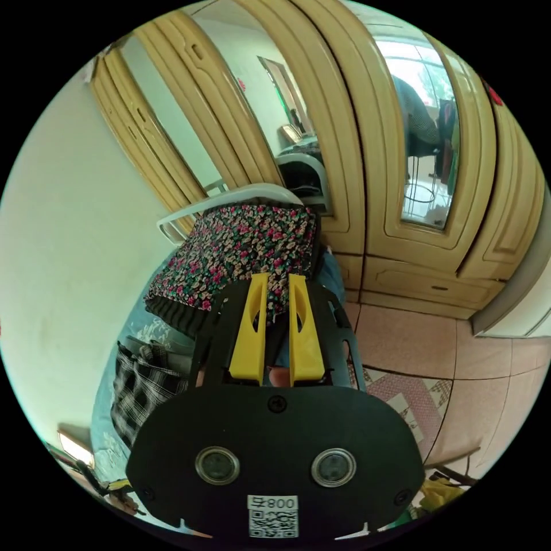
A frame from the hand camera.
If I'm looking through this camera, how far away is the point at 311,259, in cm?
around 39.7 cm

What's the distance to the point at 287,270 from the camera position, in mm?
around 374 mm

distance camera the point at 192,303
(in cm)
around 42.1 cm

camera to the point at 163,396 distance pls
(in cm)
around 37.1 cm

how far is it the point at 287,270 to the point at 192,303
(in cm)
around 28.3 cm

